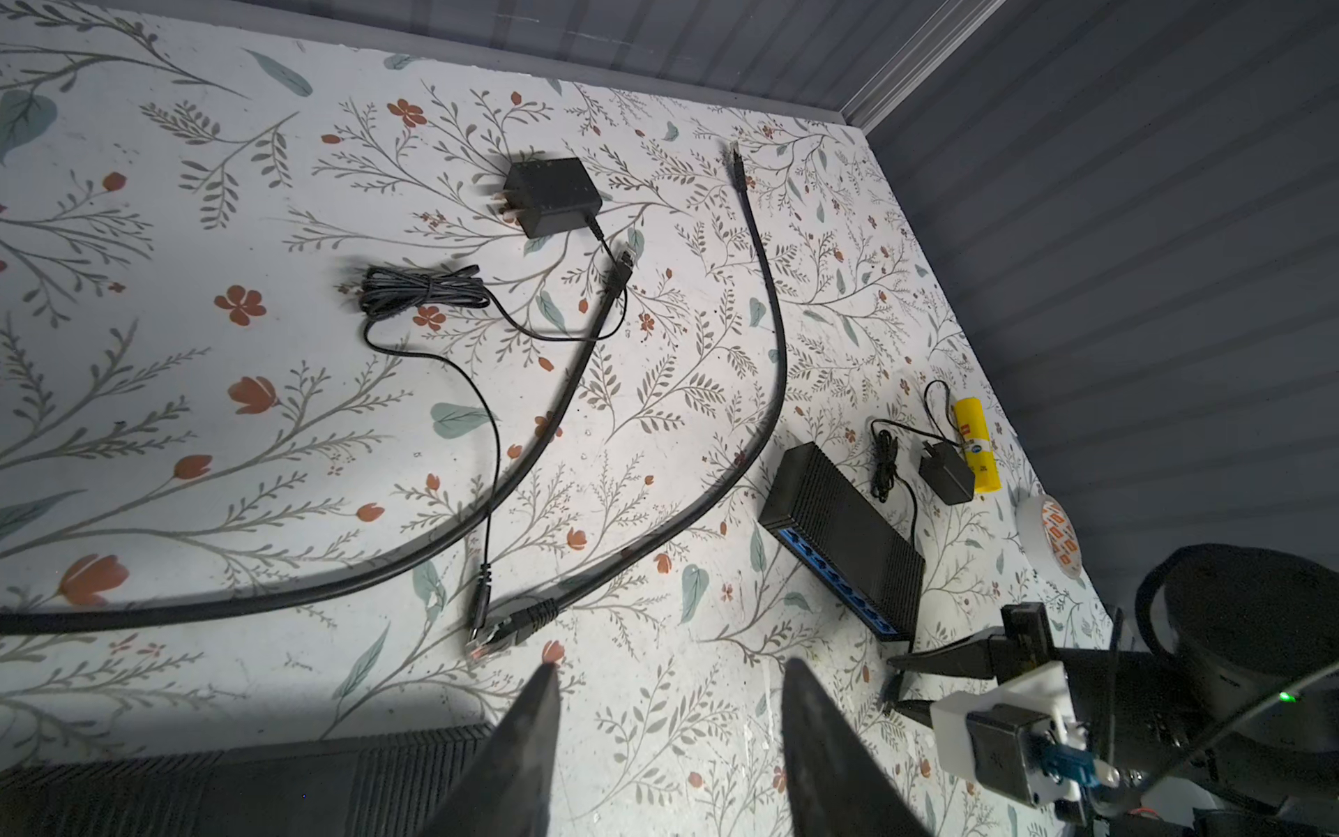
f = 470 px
Query: left or right: which way should the yellow glue stick at (x=978, y=451) move to be centred horizontally in the shot?
Result: left
Query: Tell me the move, in the camera's own directions (left/right, up/down, forward/back), that brings the yellow glue stick at (x=978, y=451) to where the ribbed black box at (x=820, y=518) is.
Result: left 23.1 cm, down 3.2 cm and back 18.2 cm
